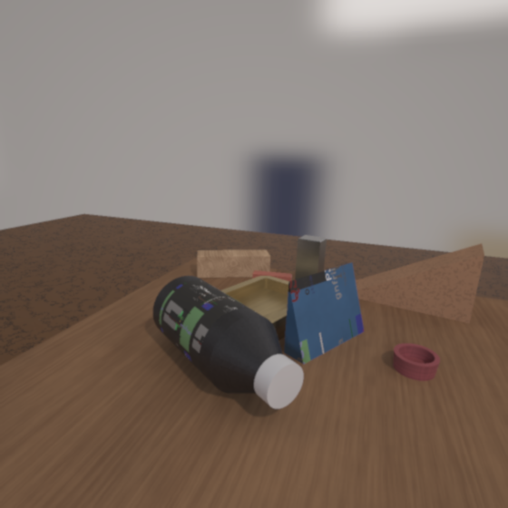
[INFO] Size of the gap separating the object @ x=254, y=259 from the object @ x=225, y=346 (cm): 14.4
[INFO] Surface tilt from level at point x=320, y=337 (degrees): 71
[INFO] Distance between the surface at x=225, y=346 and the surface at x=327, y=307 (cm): 12.5
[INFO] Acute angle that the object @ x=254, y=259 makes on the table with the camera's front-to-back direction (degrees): 81
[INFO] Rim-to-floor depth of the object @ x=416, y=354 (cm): 1.1
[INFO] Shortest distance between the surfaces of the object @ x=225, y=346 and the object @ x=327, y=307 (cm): 2.9
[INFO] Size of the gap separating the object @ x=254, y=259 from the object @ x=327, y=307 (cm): 15.6
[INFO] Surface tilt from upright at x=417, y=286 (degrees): 0
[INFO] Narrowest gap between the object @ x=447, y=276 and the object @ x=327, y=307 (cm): 7.6
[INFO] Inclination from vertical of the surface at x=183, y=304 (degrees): 48
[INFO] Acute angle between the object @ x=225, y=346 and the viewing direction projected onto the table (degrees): 37
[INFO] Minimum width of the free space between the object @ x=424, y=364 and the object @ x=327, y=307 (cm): 4.6
